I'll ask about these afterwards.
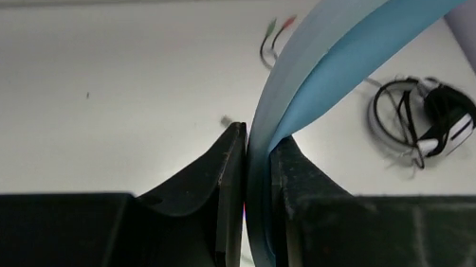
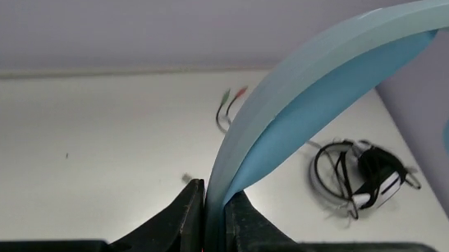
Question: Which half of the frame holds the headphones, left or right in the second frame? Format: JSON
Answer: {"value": "right"}

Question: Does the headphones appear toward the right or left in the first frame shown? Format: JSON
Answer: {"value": "right"}

